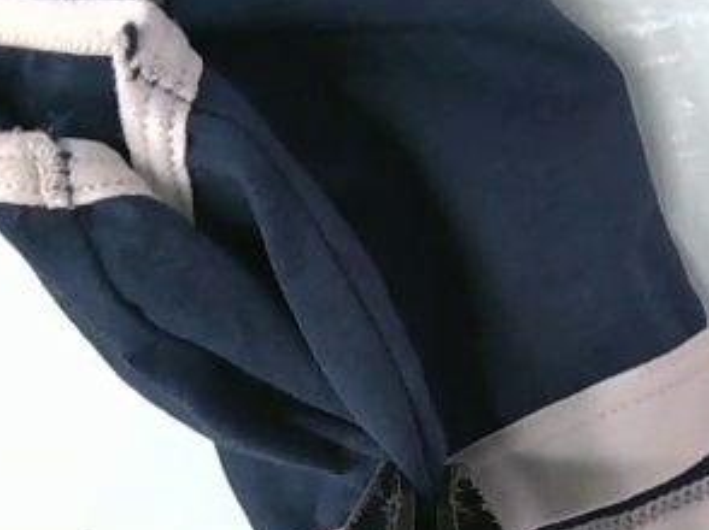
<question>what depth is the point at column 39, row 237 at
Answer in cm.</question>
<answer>The point at column 39, row 237 sits about 13.6 cm away.</answer>
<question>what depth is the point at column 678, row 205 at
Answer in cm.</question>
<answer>The point at column 678, row 205 sits about 14.6 cm away.</answer>
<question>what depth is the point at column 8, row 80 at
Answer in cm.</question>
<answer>The point at column 8, row 80 sits about 15.2 cm away.</answer>
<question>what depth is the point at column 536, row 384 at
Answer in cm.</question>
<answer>The point at column 536, row 384 sits about 14.8 cm away.</answer>
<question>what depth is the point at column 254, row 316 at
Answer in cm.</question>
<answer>The point at column 254, row 316 sits about 13.8 cm away.</answer>
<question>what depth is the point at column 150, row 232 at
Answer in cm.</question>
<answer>The point at column 150, row 232 sits about 13.4 cm away.</answer>
